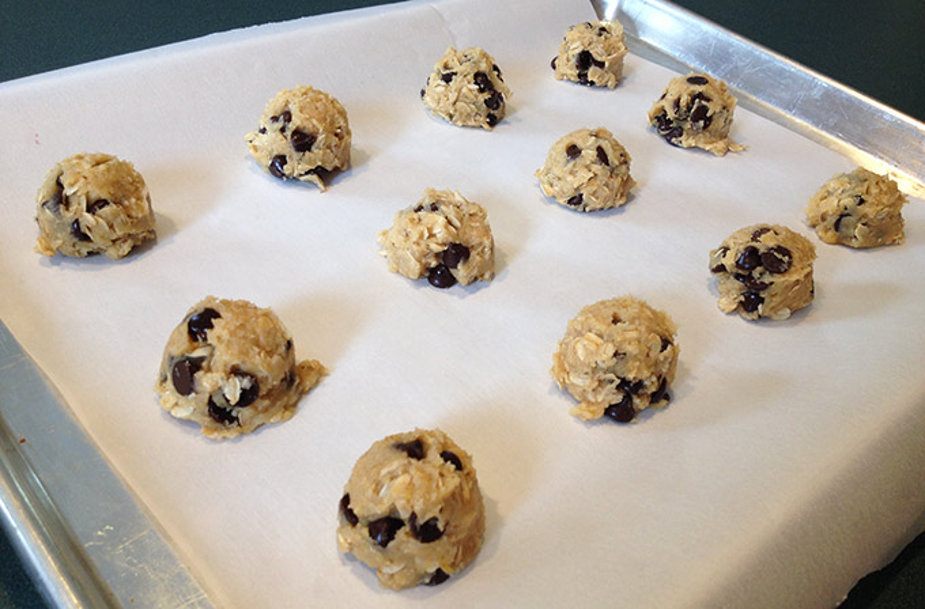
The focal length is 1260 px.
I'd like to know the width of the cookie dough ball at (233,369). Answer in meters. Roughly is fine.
0.04 m
